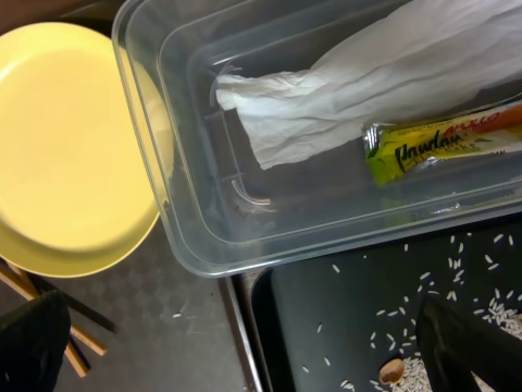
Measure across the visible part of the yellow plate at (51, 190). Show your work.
Physical size ≈ 18.7 cm
Edges: (8, 33), (75, 276)
Size in the image = √((75 - 8)² + (276 - 33)²) = 252 px
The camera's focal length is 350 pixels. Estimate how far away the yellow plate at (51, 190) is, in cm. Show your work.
Depth = focal length × physical size / size in the image = 350 × 18.7 / 252 = 26.0 cm
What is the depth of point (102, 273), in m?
0.285
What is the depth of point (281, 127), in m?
0.234
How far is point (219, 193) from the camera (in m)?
0.255
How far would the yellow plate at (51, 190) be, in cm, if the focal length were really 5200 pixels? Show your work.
Depth = focal length × physical size / size in the image = 5200 × 18.7 / 252 = 385.9 cm
